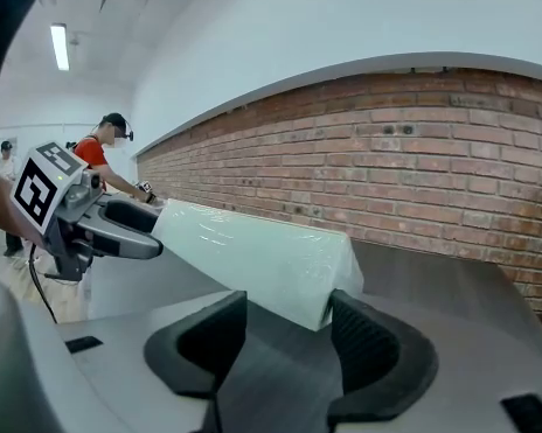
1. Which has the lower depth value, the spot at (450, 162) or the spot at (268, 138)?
spot at (450, 162)
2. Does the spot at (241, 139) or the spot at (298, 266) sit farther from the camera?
spot at (241, 139)
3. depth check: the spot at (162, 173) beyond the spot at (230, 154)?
Yep
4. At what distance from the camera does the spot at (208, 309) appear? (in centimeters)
7.2
